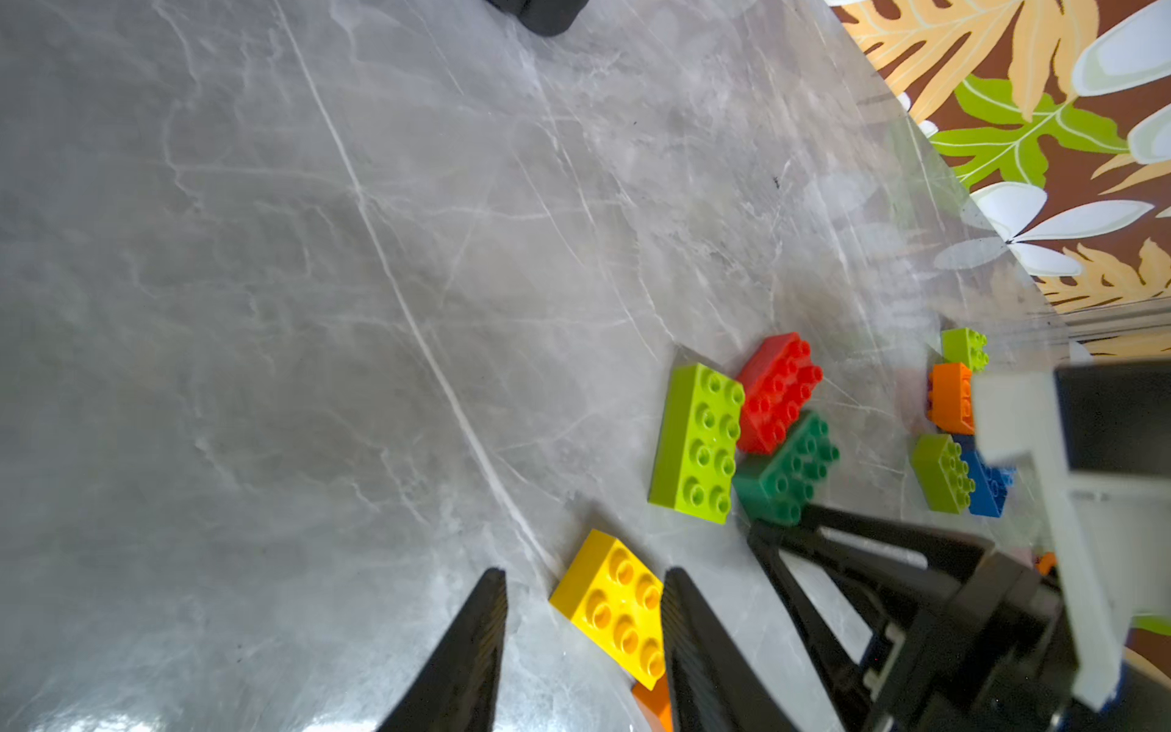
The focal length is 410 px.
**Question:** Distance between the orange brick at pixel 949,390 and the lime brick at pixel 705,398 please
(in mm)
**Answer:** 281 mm.

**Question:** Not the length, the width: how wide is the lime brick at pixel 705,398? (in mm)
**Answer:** 36 mm.

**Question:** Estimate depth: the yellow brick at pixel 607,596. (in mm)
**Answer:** 154 mm.

